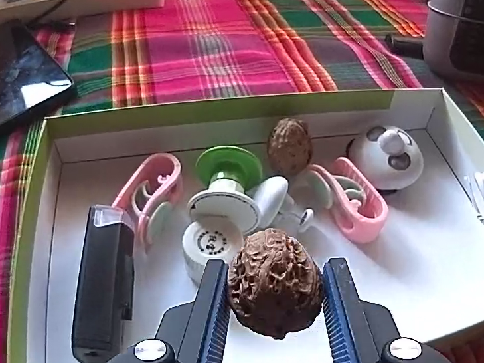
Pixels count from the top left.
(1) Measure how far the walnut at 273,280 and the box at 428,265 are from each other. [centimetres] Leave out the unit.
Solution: 12.5
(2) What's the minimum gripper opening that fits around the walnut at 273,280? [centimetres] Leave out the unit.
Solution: 2.8
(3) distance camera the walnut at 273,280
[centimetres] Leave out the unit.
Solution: 10.3
